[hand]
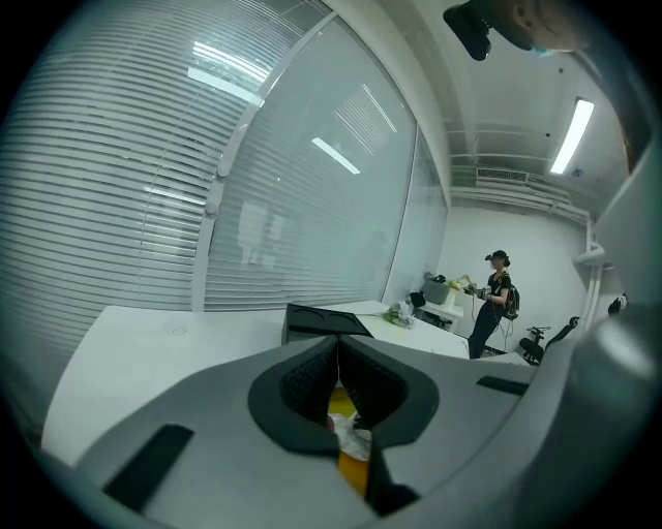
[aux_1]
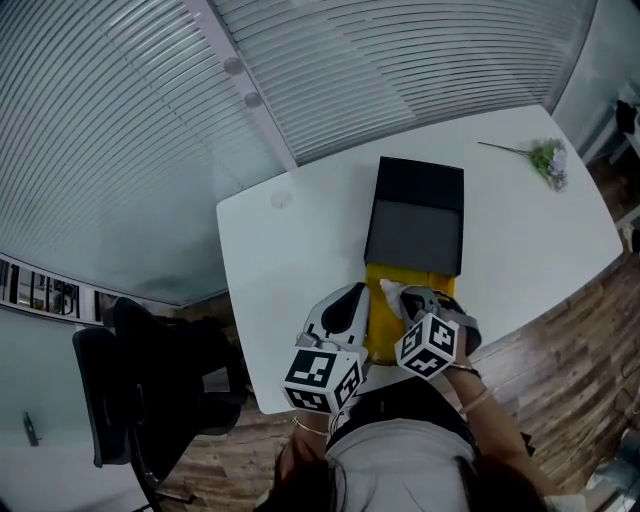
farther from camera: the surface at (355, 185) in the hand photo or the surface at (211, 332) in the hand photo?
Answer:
The surface at (355, 185) in the hand photo
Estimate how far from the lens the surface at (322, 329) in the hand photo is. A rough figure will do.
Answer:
13 in
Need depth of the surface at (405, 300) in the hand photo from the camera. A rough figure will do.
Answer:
61 in
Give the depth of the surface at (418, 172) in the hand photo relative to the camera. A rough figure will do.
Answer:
45 in
